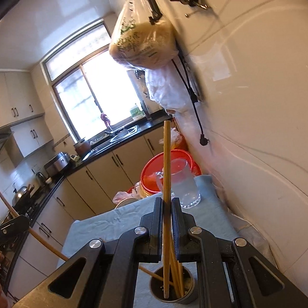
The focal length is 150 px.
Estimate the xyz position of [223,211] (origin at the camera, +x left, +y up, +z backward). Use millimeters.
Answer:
(-207, -169, -374)

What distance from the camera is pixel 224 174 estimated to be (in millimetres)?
585

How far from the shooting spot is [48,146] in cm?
188.5

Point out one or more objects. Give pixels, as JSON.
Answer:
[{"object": "dark round holder", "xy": [186, 293]}, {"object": "pale chopstick", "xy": [166, 165]}]

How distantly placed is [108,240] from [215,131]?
22.33 inches

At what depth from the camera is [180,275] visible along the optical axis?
0.628 feet

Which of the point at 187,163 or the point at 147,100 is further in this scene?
the point at 147,100

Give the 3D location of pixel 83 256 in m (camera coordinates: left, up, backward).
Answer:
(0.036, -0.048, -0.051)

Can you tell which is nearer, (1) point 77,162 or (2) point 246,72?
(2) point 246,72

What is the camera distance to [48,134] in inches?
70.39

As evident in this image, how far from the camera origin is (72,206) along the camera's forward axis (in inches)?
56.08

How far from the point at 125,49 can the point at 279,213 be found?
24.99 inches

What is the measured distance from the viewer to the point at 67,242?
518 millimetres

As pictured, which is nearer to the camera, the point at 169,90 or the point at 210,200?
the point at 210,200

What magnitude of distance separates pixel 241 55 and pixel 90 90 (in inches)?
80.40

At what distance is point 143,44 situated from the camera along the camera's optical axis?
1.172ft

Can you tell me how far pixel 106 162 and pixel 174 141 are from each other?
2.504ft

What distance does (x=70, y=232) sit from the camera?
0.579 meters
